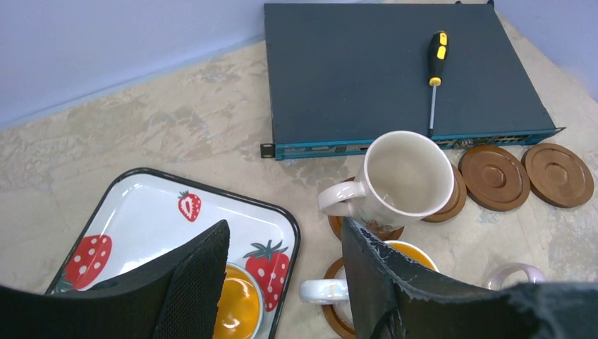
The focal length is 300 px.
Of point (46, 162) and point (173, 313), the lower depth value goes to point (173, 313).
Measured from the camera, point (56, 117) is 17.9 inches away.
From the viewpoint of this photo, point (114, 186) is 15.9 inches away.
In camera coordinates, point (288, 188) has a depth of 17.3 inches.
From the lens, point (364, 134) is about 17.2 inches away.
